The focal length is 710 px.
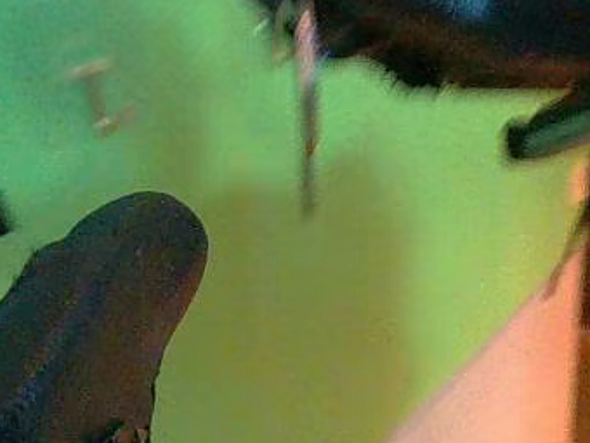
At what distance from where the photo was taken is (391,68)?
0.373ft

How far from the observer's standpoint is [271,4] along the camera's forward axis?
0.346 feet

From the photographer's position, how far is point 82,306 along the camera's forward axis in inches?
2.88

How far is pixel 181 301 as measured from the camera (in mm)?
100

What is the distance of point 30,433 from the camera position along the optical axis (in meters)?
0.06

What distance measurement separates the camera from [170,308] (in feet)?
0.31

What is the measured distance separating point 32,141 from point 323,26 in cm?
19.9

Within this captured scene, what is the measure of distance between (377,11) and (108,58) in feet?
0.69

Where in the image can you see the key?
[308, 91]

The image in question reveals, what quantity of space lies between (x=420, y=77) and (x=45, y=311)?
2.79 inches

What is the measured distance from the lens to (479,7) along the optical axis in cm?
10.1

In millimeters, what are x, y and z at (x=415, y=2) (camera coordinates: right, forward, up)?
(18, 100, 32)

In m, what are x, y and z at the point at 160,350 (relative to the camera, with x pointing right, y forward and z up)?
(-0.017, 0.093, -0.016)

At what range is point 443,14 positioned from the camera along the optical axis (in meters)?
0.10

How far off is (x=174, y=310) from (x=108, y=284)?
0.02 meters
